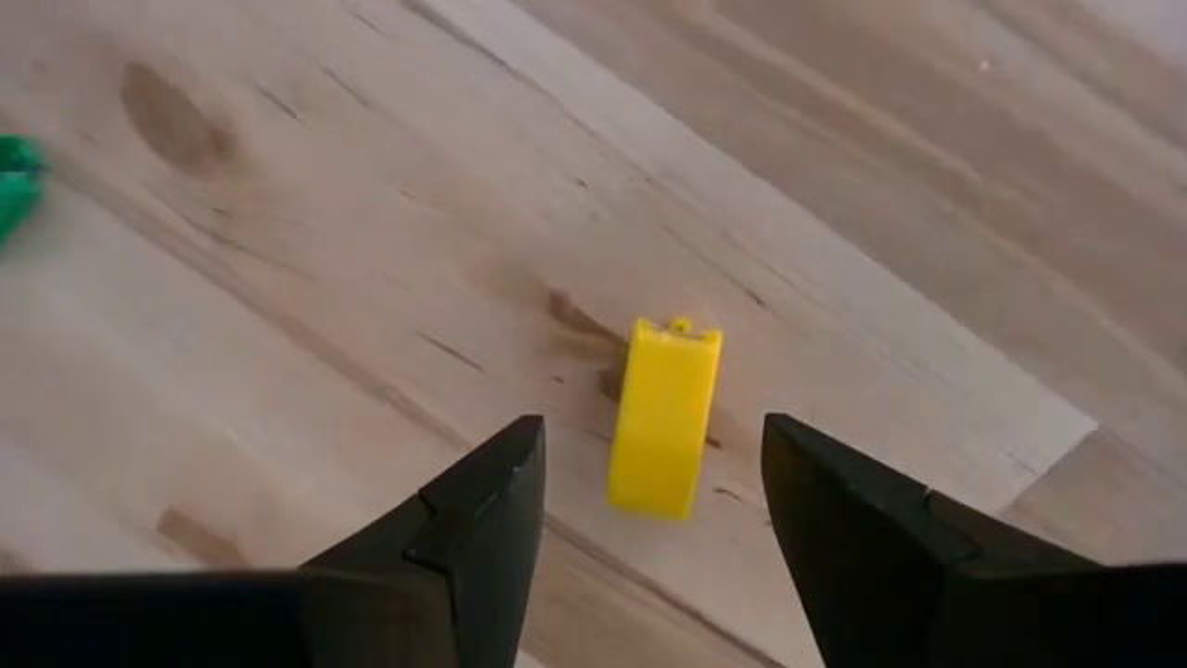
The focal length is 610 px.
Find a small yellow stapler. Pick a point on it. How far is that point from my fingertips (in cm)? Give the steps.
Where the fingertips would meet: at (661, 438), depth ≈ 10.9 cm
Small yellow stapler: at (663, 416), depth ≈ 11.8 cm
Ahead = object depth - fingertip depth = 11.8 - 10.9 = 0.9 cm
Right of the fingertips ≈ 0.1 cm
Down from the fingertips ≈ -0.3 cm
Straight-line distance = √(ahead² + right² + down²) = √(0.9² + 0.1² + (-0.3)²) = 1.0 cm
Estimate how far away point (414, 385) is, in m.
0.151
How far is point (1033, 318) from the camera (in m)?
0.119
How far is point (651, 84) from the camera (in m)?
0.122
